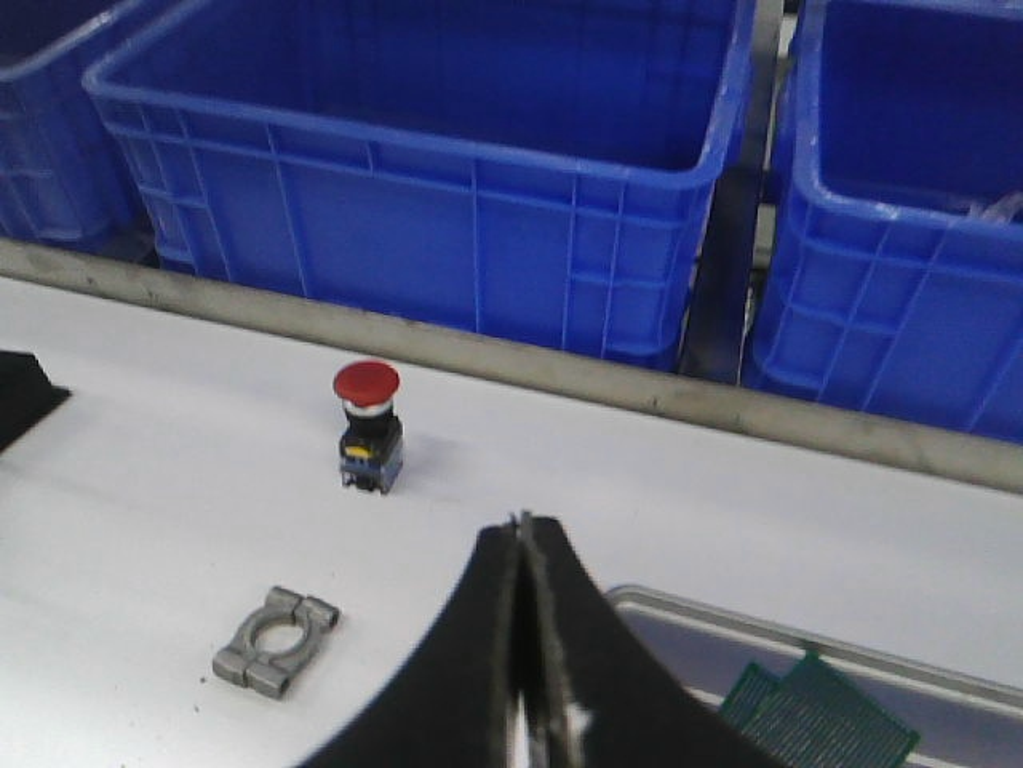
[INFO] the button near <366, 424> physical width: 3.5 cm
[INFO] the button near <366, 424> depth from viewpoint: 46.4 cm
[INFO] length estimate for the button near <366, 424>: 8.4 cm
